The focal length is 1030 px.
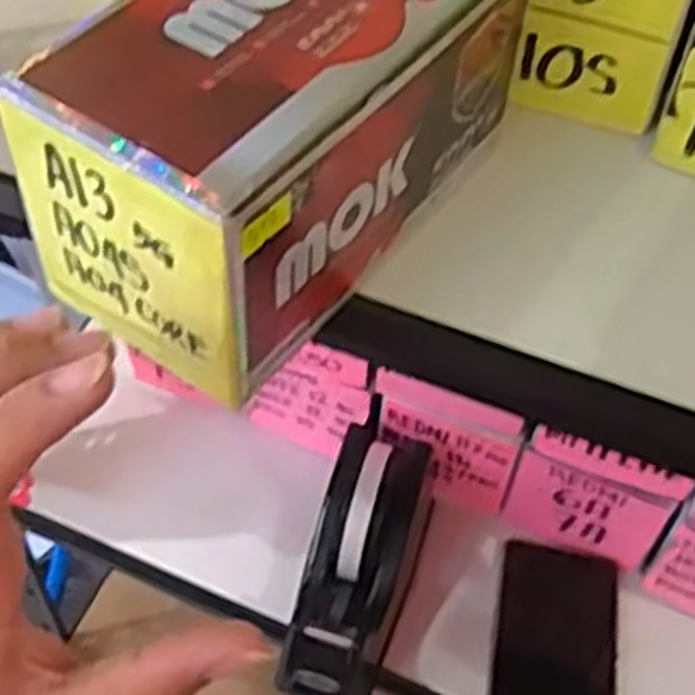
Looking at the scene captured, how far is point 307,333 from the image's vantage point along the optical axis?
365 millimetres

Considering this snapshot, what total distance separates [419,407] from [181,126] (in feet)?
1.313

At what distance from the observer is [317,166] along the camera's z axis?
0.995 ft

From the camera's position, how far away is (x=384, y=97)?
31.7 centimetres

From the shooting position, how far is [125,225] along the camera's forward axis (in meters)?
0.311

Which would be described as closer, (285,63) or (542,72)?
(285,63)

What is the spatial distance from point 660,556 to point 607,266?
1.082ft

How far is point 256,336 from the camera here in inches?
13.15

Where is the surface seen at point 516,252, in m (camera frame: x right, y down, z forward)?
(0.064, -0.036, 0.396)

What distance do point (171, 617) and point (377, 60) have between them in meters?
0.807

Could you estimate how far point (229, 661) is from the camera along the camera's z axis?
28.2cm

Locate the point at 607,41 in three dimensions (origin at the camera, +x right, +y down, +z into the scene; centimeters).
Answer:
(10.4, -12.3, 41.6)

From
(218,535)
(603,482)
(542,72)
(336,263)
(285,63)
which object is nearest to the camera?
(285,63)

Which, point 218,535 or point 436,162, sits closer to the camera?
point 436,162

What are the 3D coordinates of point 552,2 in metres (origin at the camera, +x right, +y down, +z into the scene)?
(0.082, -0.138, 0.410)

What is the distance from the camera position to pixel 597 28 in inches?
16.25

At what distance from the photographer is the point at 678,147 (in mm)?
423

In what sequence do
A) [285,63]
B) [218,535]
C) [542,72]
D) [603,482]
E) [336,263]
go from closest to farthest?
[285,63] < [336,263] < [542,72] < [603,482] < [218,535]

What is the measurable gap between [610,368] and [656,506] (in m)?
0.301

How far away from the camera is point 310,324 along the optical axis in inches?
14.40

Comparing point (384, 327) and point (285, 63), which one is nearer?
point (285, 63)

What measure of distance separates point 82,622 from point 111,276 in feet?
2.556

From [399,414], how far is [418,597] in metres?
0.120
